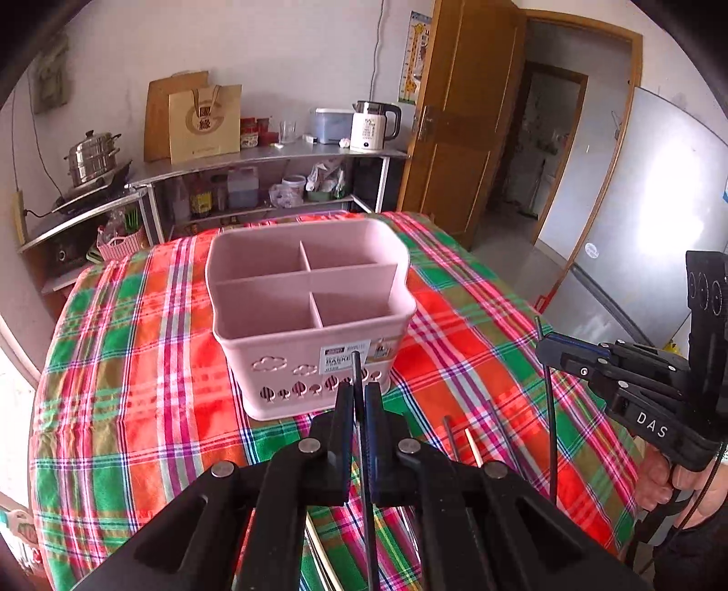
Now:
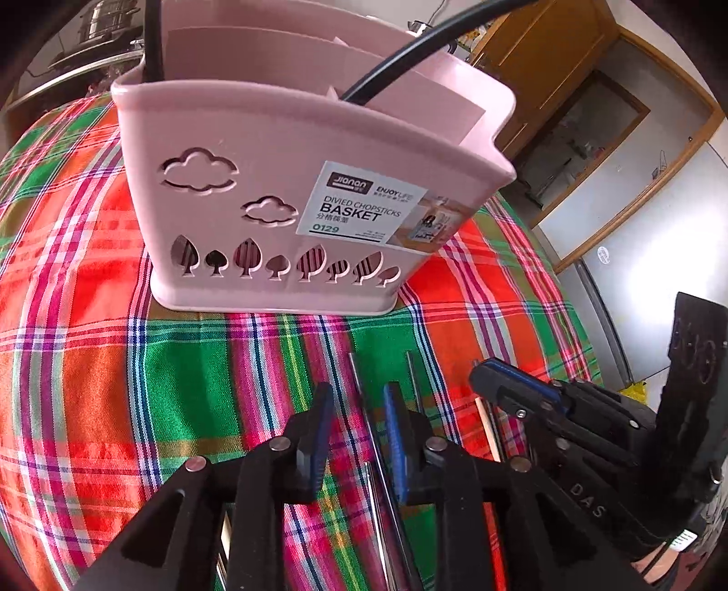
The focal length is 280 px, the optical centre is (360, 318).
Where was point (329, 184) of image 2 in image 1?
[326, 354]
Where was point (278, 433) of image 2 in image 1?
hidden
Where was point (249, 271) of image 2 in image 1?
[301, 393]
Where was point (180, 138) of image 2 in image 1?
[258, 354]
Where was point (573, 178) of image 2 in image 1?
[553, 177]
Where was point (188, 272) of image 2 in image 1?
[269, 400]
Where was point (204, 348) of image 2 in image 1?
[287, 437]
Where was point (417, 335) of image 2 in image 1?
[407, 401]
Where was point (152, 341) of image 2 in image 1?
[257, 439]
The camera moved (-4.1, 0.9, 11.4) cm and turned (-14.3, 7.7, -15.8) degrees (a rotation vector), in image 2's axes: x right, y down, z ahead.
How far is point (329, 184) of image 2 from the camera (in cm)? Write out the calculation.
In image 1: (326, 354)
Lens distortion: too large to triangulate
Estimated depth ≈ 8.2 cm
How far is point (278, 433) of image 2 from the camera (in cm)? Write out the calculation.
In image 1: hidden, so can't triangulate
Estimated depth ≈ 11.4 cm
